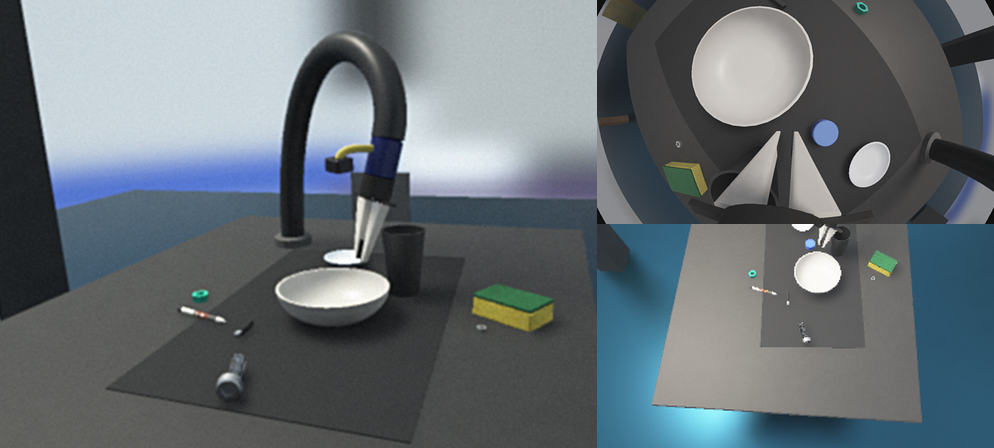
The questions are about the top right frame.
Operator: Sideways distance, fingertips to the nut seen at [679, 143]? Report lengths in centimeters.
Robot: 23.1 cm left
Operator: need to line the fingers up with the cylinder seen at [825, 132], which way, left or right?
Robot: right
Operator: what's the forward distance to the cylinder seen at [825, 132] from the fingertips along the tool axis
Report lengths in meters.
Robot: approx. 0.040 m
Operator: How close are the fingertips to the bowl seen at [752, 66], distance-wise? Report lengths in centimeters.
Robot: approx. 12.9 cm
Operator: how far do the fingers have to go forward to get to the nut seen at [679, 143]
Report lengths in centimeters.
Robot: approx. 2.9 cm
